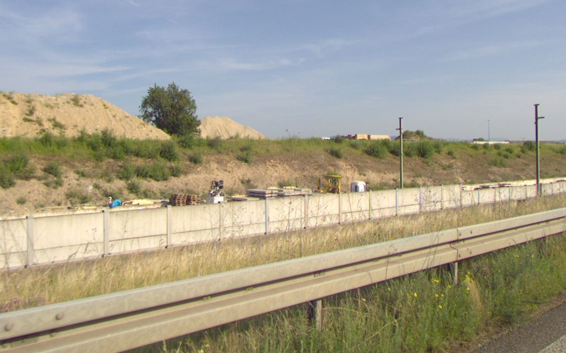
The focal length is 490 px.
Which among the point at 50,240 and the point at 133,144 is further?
the point at 133,144

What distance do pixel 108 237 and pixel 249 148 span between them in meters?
44.7

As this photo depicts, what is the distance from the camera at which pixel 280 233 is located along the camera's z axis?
22467 mm

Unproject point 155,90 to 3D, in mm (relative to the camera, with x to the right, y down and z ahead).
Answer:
(-20615, -13394, 78523)

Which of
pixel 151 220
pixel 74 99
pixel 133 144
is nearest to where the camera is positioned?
pixel 151 220

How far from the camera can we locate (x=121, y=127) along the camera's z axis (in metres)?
65.8

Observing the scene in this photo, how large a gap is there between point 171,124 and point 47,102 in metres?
19.2

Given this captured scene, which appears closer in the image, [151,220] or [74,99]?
[151,220]

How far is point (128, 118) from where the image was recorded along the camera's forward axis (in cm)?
6855

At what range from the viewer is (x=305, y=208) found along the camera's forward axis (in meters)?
23.8

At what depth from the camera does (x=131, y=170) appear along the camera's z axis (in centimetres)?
4755

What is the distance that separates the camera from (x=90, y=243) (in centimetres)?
1675

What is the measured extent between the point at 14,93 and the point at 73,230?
54.4 m

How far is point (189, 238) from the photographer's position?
63.8ft

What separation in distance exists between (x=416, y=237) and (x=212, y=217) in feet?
29.6

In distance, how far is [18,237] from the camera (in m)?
15.2

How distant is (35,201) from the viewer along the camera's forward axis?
3922cm

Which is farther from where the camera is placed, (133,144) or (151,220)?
(133,144)

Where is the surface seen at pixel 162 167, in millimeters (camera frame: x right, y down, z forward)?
(-12370, -863, 50193)

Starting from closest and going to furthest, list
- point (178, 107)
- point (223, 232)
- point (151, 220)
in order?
1. point (151, 220)
2. point (223, 232)
3. point (178, 107)

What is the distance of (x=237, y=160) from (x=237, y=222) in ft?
125

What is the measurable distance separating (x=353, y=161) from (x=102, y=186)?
121 feet

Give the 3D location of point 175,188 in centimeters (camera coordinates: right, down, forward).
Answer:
(-1075, 111, 4898)
